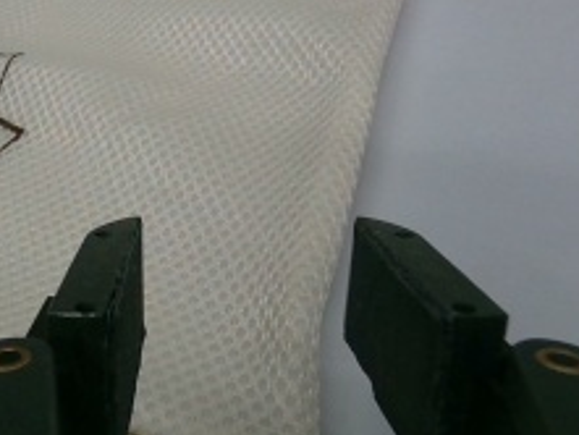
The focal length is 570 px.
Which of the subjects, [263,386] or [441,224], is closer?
[263,386]

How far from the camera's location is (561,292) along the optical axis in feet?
0.494

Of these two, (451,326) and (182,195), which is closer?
(451,326)

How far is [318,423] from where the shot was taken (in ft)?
0.421

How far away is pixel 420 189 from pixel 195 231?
2.56 inches

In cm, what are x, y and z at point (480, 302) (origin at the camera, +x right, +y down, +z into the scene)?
(2.3, 1.1, 7.6)

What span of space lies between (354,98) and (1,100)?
4.98 inches

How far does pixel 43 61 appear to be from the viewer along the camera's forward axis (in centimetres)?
20.8

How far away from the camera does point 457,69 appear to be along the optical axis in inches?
7.79

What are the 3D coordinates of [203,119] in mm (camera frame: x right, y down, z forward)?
(-29, -32, 187)

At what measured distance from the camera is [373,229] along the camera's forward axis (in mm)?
97

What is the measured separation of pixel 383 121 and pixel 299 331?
77 millimetres

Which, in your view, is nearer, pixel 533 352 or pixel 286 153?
pixel 533 352

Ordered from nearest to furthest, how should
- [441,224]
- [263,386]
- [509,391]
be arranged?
[509,391]
[263,386]
[441,224]

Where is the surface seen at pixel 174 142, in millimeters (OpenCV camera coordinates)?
(-37, -24, 181)

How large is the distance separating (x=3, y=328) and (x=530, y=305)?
0.438 ft

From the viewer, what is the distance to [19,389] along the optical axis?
6.1 centimetres

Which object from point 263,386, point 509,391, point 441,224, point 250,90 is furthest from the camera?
point 250,90

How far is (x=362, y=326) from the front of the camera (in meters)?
0.096

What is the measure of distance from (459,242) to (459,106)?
0.051 meters

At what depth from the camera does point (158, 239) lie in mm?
160

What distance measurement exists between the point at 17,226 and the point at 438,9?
16.5 cm

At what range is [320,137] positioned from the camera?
178 mm
